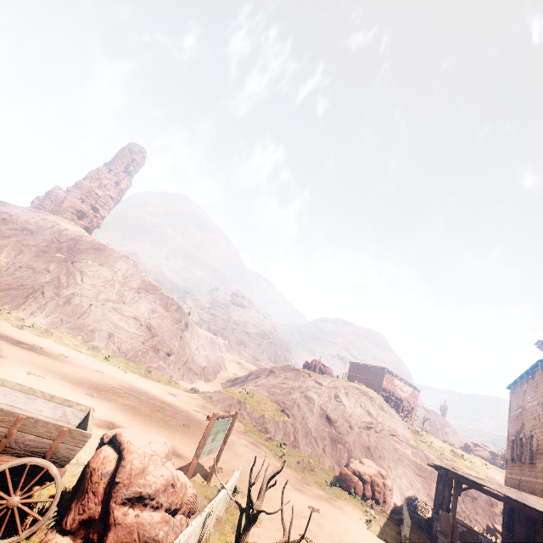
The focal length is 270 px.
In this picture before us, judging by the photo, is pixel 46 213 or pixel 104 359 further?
pixel 46 213

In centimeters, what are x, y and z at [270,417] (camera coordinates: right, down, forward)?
(-12, 1328, 2478)

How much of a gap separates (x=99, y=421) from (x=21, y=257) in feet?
121

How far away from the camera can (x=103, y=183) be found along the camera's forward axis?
200 feet

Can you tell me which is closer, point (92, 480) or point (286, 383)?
point (92, 480)

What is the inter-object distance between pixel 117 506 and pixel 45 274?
36911mm

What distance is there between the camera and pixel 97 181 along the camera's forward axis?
201 ft

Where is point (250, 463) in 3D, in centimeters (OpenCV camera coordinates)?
(-107, 989, 1398)

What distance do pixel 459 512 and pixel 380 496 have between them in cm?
1464

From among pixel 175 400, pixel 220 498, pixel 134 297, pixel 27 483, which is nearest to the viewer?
pixel 27 483

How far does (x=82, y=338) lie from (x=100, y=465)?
28.5 meters

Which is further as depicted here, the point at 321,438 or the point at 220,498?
the point at 321,438

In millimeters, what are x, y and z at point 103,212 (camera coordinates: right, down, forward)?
(-38304, -13411, 61750)

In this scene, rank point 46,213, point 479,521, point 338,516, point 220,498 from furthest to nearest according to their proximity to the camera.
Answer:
point 46,213 > point 479,521 > point 338,516 > point 220,498

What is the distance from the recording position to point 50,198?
183 ft

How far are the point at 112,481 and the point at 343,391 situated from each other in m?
30.6

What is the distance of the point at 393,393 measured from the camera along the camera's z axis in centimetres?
4256

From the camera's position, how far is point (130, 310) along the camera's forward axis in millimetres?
33500

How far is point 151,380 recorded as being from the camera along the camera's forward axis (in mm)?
26078

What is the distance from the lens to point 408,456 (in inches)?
1024

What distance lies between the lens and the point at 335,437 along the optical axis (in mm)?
25578

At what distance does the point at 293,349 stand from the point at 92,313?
5426 cm

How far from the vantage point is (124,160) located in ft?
214
